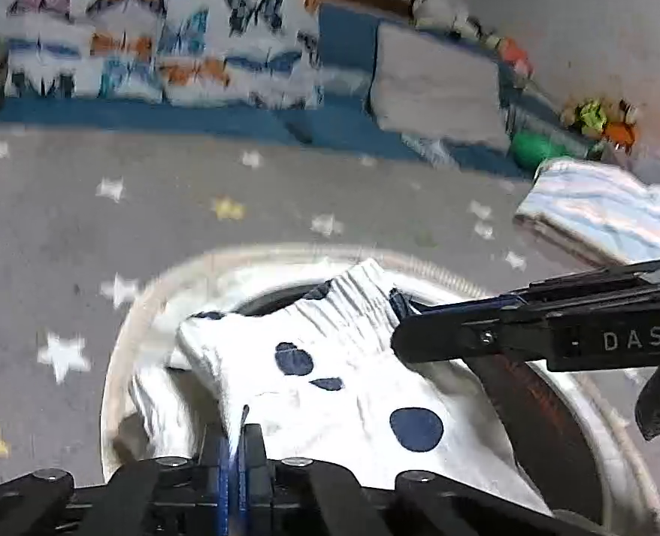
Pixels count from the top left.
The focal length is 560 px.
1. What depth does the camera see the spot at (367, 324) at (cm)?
About 22 cm.
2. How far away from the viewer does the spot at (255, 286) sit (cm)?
About 33 cm.
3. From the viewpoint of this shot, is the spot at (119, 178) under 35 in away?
Yes.
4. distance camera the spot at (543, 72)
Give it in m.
It's about 2.41 m away.
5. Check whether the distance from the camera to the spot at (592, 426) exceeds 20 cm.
Yes.
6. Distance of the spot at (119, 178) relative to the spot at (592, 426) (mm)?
Somewhere around 373 mm.
